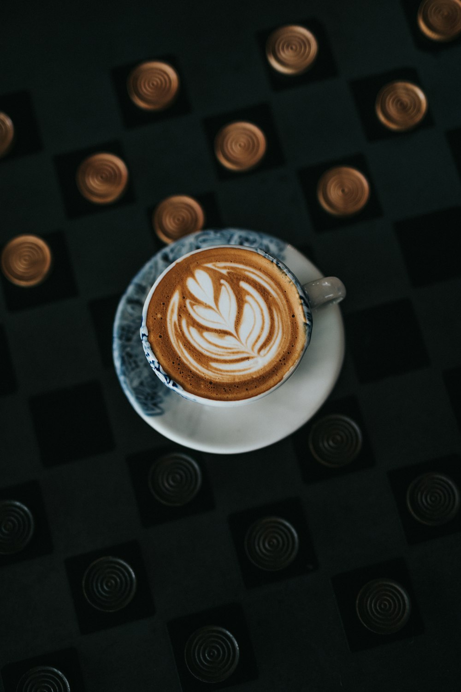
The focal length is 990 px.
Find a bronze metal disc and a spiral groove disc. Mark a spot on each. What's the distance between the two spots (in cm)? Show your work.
Bronze metal disc: pixel (291, 49), depth ≈ 67.8 cm
Spiral groove disc: pixel (211, 654), depth ≈ 61.9 cm
Offset across the image ≈ 39.7 cm
Depth offset = 67.8 − 61.9 = 5.9 cm
Total distance = √(offset across the image² + depth offset²) = √(39.7² + 5.9²) = 40.1 cm
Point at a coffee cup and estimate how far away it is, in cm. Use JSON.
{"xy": [230, 324], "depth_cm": 57.2}
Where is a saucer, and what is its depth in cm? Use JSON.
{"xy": [230, 419], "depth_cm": 59.4}
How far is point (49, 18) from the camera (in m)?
0.684
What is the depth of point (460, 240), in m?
0.664
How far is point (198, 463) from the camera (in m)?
0.638
